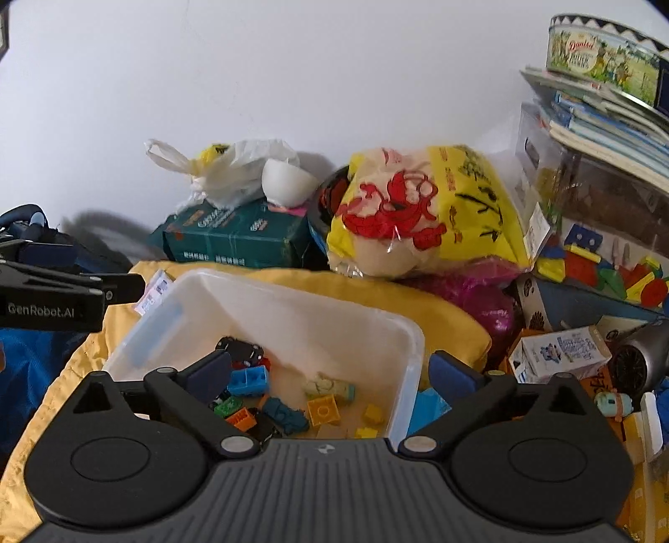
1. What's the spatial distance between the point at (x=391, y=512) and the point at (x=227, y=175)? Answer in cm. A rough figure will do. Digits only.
52
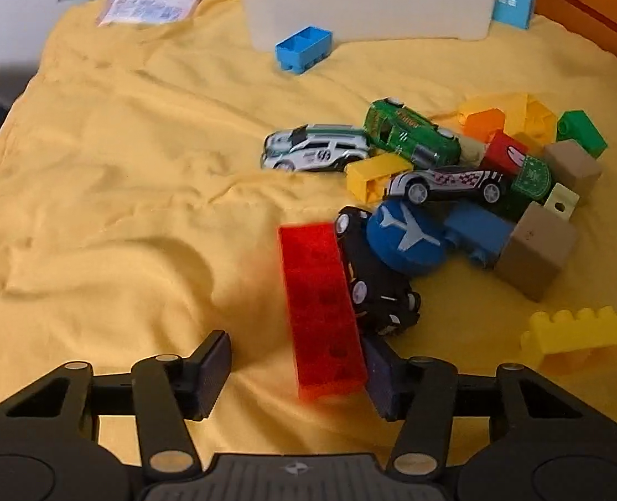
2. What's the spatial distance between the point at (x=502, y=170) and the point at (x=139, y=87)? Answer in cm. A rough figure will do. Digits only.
27
